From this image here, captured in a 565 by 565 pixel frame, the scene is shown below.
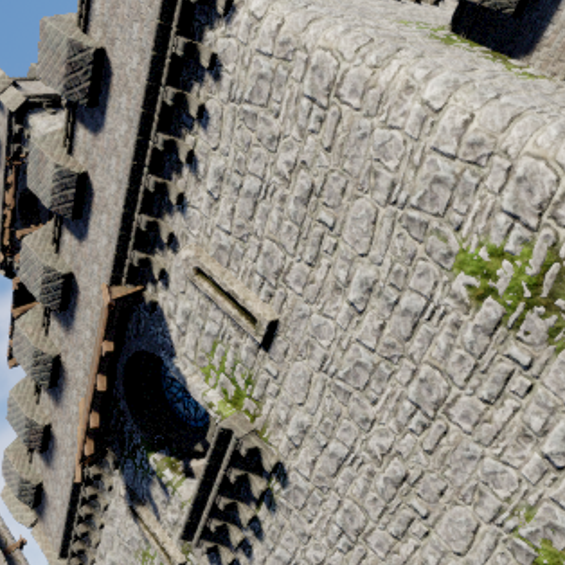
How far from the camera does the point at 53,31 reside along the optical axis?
11.8 meters

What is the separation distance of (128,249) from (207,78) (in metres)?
4.70

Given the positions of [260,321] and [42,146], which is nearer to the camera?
[260,321]

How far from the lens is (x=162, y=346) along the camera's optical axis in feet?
45.7

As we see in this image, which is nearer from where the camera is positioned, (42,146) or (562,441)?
(562,441)

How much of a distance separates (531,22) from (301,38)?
188 inches

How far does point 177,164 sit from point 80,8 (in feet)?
13.6

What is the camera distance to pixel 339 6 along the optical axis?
9998mm

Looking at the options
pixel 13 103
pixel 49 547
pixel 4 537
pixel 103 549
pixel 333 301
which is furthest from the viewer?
pixel 4 537

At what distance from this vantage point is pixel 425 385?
30.5ft

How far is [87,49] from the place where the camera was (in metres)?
11.5

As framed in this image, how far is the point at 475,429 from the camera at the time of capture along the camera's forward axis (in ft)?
29.4

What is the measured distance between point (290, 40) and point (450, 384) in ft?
19.6

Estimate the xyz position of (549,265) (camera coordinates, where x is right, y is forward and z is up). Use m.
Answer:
(3.43, 7.48, 0.26)

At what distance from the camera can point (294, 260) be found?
10.4 meters

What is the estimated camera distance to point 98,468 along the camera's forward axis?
1777cm

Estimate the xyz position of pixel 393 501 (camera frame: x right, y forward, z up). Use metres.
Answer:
(1.90, 10.48, -3.69)

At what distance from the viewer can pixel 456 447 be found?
9.29 meters

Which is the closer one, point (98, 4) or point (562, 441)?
point (562, 441)

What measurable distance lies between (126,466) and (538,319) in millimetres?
12717

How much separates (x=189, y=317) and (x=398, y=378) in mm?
5190

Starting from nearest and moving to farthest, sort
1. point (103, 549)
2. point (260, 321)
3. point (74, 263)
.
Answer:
point (260, 321)
point (74, 263)
point (103, 549)

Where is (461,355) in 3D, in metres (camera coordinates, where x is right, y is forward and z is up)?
(2.64, 8.73, -1.02)
